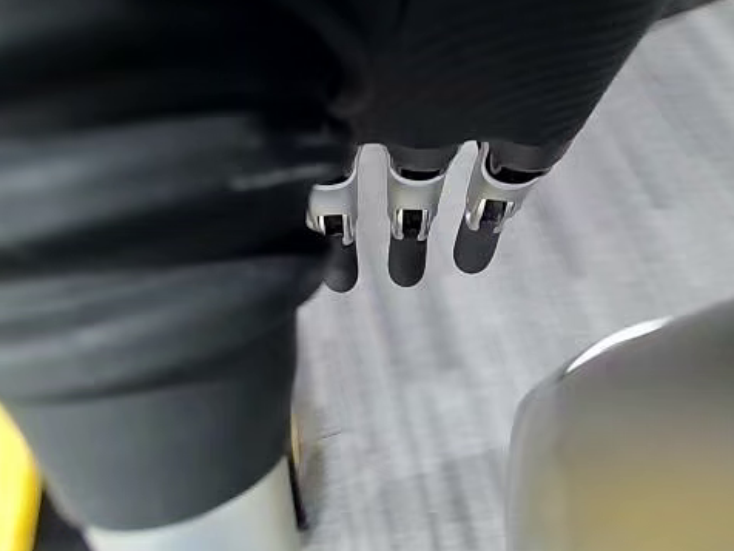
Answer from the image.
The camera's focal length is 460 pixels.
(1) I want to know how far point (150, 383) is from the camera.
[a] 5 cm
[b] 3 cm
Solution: [a] 5 cm
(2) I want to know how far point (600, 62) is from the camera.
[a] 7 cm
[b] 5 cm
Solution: [a] 7 cm
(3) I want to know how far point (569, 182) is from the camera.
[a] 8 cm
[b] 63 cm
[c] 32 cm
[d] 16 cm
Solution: [b] 63 cm
